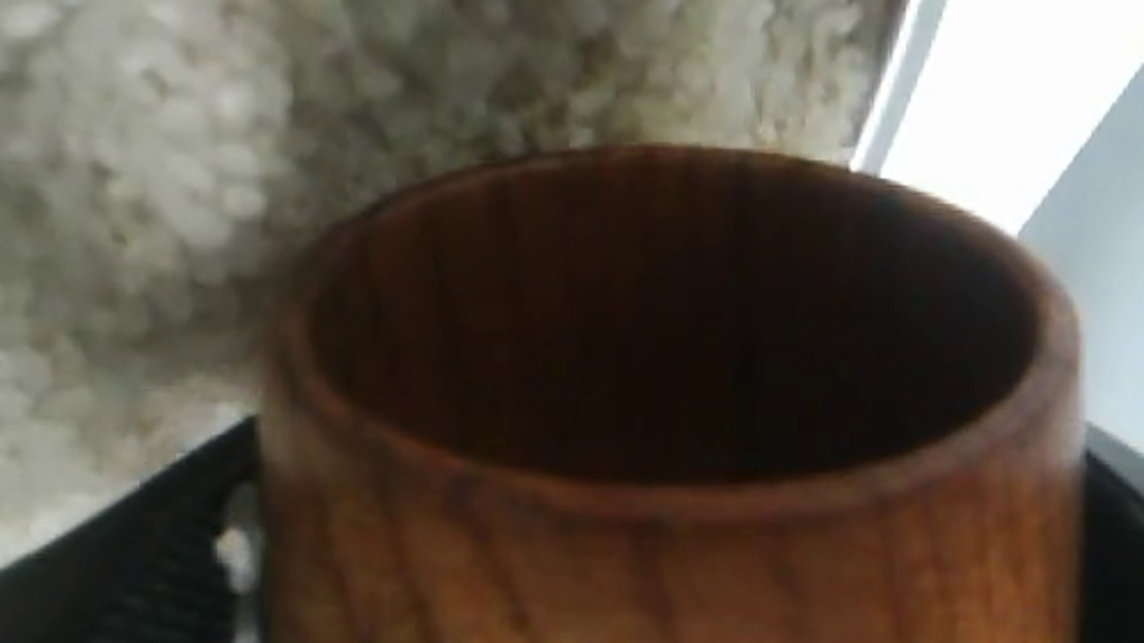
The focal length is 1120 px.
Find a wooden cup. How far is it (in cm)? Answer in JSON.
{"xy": [676, 449], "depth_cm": 13.4}
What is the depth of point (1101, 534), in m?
0.10
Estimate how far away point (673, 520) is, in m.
0.07
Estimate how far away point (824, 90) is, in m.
0.15
